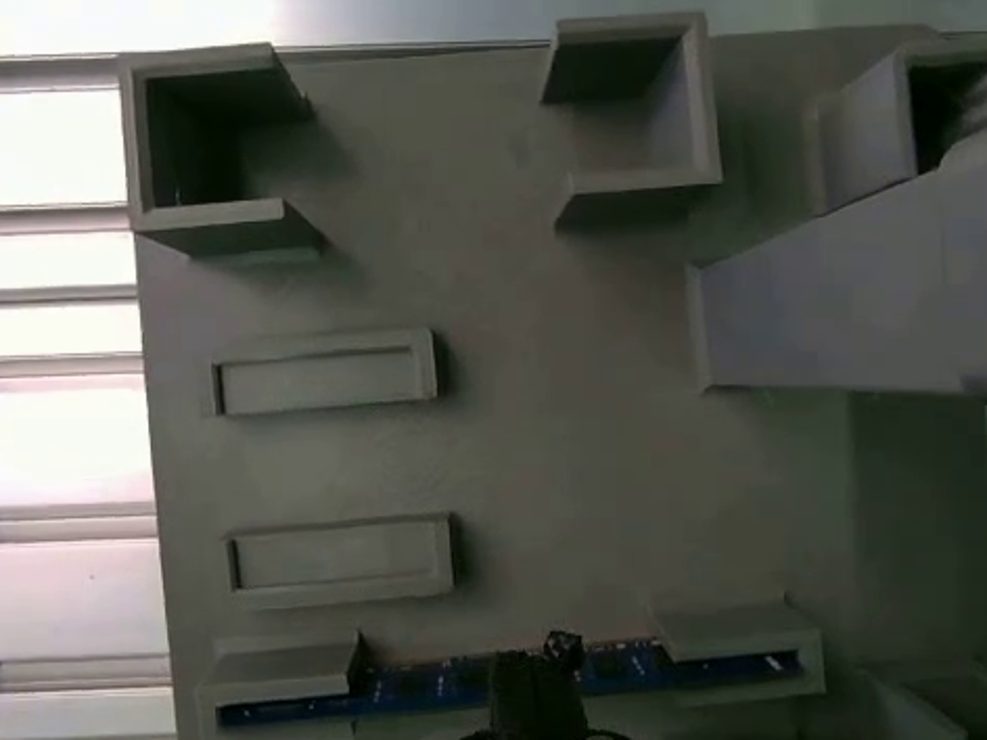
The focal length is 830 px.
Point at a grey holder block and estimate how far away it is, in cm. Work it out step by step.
Position in the image: (630, 78)
Edges: (620, 19), (639, 217)
Apparent size = sqrt((639 - 620)^2 + (217 - 19)^2) = 199 px
Real size ≈ 4.5 cm
Distance = focal length * real size / apparent size = 830 * 4.5 / 199 = 18.8 cm
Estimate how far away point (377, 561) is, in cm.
20.1
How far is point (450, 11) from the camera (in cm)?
21.8
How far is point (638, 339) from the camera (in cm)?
21.3
